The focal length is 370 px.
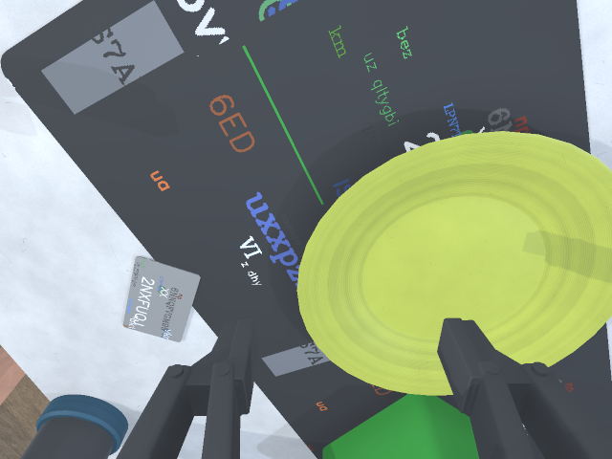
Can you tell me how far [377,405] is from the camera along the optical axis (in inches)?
15.43

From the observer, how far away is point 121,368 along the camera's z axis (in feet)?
1.23

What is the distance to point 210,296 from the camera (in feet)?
1.05

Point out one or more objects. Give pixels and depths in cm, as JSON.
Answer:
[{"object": "card", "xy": [160, 298], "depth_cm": 32.3}, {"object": "plate", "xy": [461, 256], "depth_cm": 28.8}]

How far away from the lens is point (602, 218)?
0.25 meters

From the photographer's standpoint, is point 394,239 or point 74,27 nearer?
point 74,27

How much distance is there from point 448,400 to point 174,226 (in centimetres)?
32.2

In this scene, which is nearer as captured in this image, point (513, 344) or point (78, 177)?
point (78, 177)

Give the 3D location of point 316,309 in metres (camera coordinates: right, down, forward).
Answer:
(0.009, 0.064, 0.299)

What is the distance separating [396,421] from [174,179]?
312 mm

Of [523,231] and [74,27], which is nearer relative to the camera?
[74,27]

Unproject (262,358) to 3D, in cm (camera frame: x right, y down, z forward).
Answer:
(-4.2, 12.4, 35.9)

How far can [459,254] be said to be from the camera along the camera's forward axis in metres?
0.29

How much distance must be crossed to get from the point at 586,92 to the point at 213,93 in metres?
0.23

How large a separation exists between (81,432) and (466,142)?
0.44m

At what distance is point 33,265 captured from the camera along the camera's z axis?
31.1 cm

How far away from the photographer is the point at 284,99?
23.5 cm

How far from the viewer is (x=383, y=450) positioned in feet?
1.19
